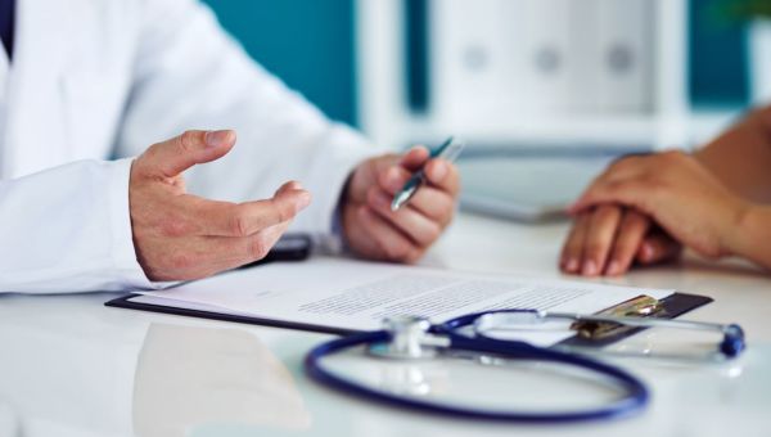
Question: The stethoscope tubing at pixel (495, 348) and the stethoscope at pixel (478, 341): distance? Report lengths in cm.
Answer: about 0.9 cm

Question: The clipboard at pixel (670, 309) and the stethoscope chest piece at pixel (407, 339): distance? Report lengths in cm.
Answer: about 19.3 cm

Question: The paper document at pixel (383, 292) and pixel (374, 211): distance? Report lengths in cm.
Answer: about 18.6 cm

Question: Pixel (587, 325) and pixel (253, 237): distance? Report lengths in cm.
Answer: about 20.0 cm

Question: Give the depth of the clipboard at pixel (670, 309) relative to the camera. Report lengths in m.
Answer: about 0.941 m

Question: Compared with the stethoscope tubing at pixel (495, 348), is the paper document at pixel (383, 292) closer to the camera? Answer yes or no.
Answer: no

